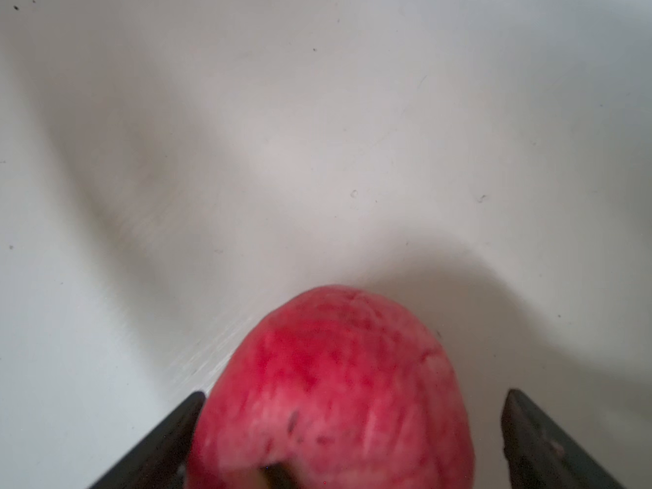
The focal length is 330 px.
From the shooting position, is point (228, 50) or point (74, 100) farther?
point (74, 100)

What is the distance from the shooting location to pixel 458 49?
0.137 meters

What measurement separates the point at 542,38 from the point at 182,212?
174 mm

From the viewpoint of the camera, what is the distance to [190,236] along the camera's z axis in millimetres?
156

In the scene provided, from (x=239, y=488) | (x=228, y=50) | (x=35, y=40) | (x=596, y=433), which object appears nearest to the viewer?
(x=239, y=488)

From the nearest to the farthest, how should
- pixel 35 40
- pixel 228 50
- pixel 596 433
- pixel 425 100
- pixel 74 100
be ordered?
pixel 596 433 → pixel 425 100 → pixel 228 50 → pixel 74 100 → pixel 35 40

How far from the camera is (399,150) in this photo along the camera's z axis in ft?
0.445

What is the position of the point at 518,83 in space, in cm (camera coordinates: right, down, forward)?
(8.0, -6.3, 12.8)

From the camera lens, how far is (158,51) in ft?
0.603

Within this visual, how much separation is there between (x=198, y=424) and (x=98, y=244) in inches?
4.97

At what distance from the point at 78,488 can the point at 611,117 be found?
257mm

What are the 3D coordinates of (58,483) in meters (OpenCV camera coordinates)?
(-0.113, 0.094, 0.155)

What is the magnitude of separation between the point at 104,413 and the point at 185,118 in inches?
5.14

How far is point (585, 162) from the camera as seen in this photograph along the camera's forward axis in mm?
116

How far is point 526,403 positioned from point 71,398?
0.184 meters

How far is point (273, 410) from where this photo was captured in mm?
71

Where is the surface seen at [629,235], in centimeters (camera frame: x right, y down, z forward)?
(10.8, -0.3, 10.9)

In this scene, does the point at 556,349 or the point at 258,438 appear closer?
the point at 258,438

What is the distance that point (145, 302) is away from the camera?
0.157 metres

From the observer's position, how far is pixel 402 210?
0.431 ft

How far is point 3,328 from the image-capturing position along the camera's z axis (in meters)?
0.176

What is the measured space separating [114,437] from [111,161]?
121mm

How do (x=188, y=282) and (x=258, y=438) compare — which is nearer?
(x=258, y=438)
